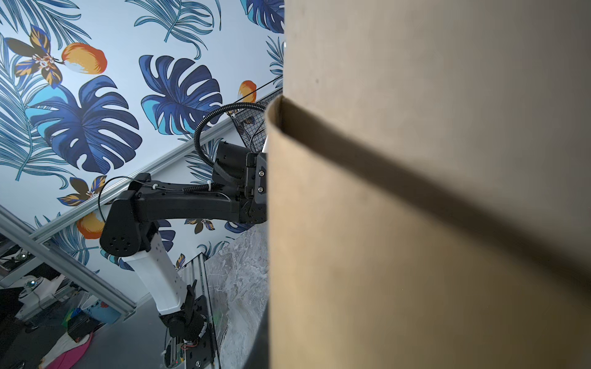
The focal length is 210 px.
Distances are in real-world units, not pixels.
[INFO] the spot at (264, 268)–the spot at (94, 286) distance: 570 mm.
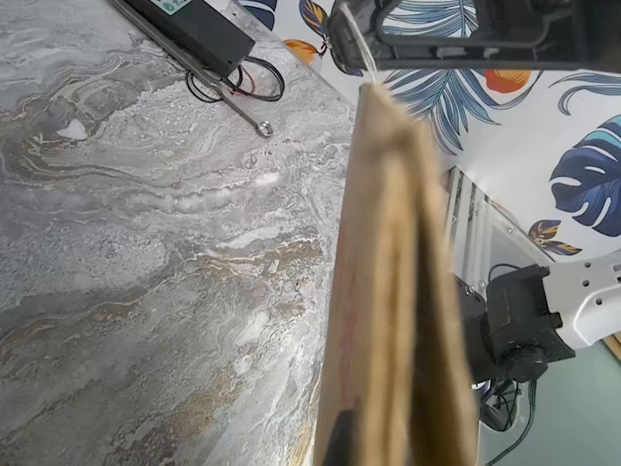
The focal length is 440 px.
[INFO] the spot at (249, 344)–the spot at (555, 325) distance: 282 mm.
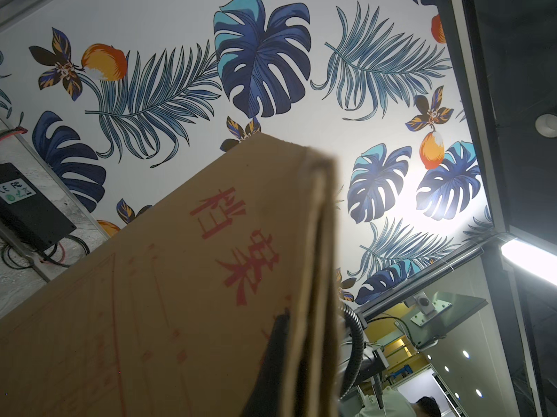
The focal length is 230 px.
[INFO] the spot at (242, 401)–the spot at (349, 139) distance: 585 mm.
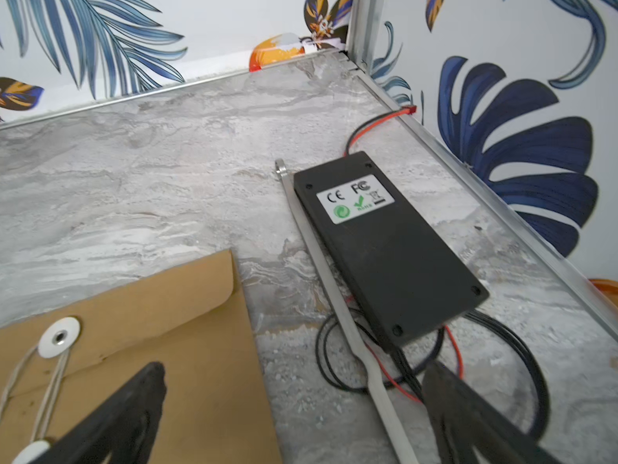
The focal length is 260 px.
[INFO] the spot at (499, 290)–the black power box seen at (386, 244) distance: 91 mm.
